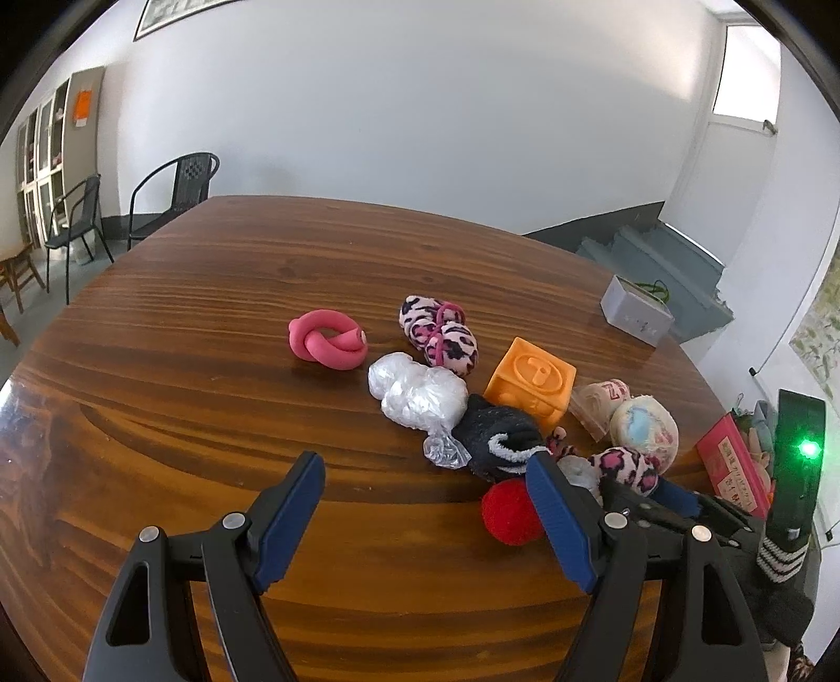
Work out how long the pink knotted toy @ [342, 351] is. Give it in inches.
2.5 inches
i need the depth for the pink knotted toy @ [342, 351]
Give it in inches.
9.3 inches
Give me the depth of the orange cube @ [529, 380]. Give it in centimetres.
20.7 centimetres
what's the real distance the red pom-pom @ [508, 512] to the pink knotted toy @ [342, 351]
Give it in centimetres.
16.0 centimetres
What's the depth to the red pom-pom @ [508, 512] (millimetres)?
153 millimetres
